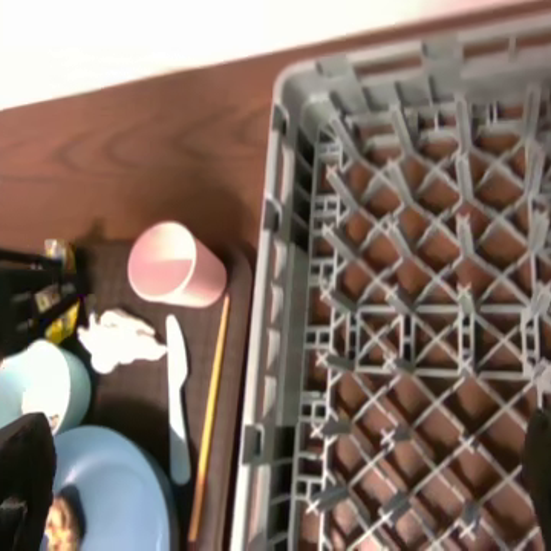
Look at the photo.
distance left right from fingers to the tray seen at (522,257)?
(1) 192 millimetres to the right (2) 192 millimetres to the left
(1)
Give the along-axis distance from the fingertip plane to the tray seen at (522,257).
(1) 315 millimetres (2) 579 millimetres (3) 172 millimetres
(1)
